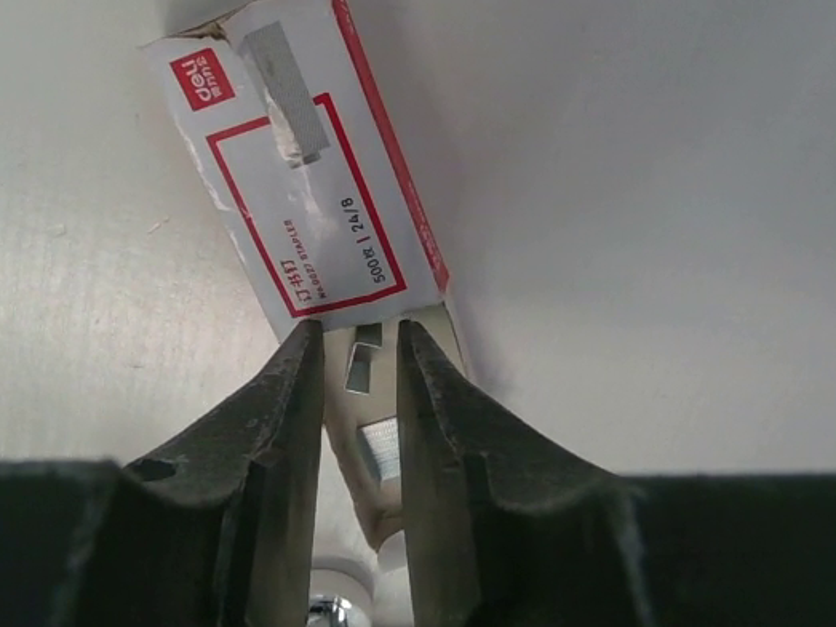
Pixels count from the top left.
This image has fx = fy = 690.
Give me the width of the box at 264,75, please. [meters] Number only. 0.035
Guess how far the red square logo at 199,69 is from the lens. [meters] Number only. 0.117
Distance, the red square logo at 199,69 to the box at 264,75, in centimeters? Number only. 1.1
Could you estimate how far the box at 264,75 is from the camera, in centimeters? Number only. 11.6
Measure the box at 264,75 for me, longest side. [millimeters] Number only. 63
